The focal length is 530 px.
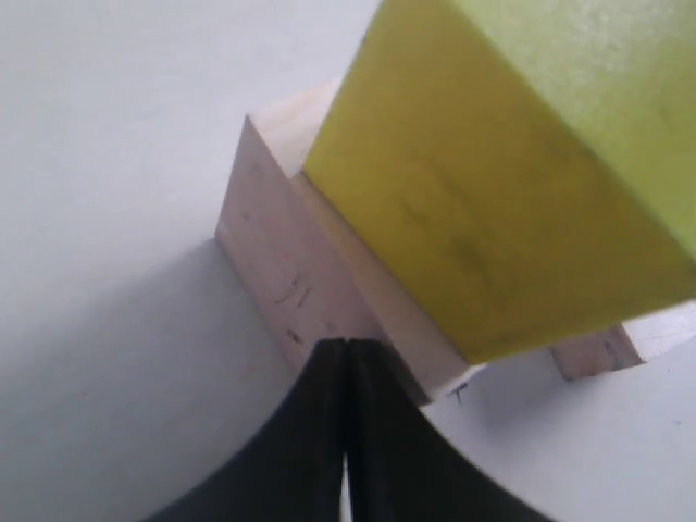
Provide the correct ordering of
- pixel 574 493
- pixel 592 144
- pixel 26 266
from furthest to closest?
pixel 574 493 > pixel 26 266 > pixel 592 144

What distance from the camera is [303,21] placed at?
246 millimetres

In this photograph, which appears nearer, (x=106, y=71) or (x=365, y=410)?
(x=365, y=410)

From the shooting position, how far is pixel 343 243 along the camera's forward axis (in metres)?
0.117

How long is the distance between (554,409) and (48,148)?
0.210 m

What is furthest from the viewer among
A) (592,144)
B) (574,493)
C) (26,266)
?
(574,493)

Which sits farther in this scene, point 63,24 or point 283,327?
point 63,24

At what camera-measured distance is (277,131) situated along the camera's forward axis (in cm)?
12.5

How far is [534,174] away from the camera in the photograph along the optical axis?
76mm

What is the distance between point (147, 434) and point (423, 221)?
0.382 feet

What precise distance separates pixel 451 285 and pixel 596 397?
0.501 feet

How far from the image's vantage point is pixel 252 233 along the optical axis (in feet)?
0.514

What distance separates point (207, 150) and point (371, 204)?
0.380ft

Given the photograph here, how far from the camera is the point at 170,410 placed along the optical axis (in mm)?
168

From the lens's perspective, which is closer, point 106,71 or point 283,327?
point 283,327

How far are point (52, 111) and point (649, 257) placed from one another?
19.4 cm

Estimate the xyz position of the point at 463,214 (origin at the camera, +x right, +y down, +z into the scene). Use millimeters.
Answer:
(20, -4, 90)

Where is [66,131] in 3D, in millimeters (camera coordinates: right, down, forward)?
(-98, -37, 190)

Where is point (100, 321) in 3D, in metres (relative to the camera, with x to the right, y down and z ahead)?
(-0.078, 0.027, 0.171)

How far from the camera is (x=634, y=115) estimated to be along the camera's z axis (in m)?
0.071

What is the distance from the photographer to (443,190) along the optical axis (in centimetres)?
9.1

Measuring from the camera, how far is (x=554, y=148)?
7.2 cm

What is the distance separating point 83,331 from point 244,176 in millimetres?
75
